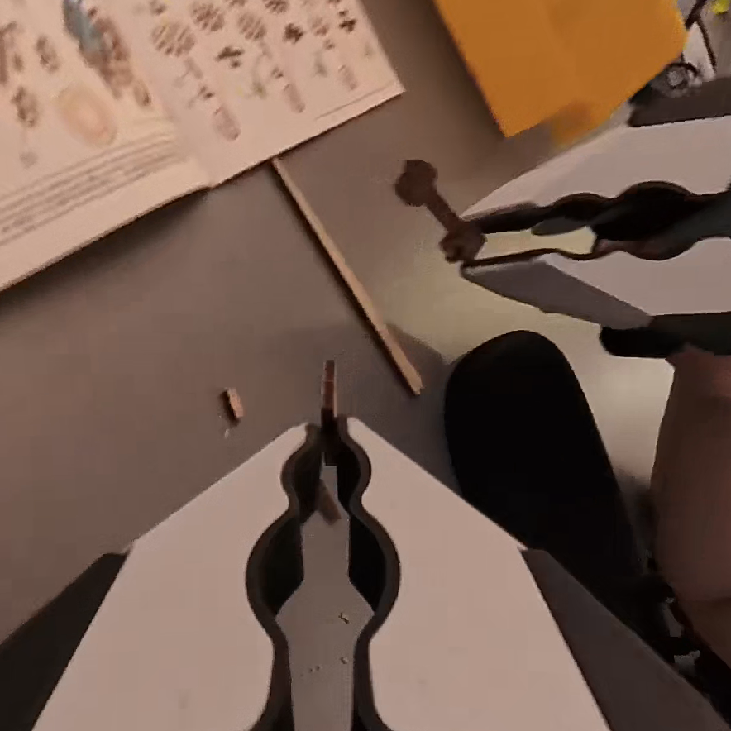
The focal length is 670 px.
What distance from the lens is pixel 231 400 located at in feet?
0.659

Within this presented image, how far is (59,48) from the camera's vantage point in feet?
0.592

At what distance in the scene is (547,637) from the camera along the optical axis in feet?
0.256

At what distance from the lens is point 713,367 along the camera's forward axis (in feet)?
1.150

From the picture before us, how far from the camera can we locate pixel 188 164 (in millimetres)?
207

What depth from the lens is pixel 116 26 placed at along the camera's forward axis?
0.701 ft

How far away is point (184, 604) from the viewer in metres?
0.081

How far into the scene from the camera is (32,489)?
5.87 inches

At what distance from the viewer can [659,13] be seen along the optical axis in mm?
362

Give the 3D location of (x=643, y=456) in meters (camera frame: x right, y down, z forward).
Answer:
(0.198, 0.073, 0.484)
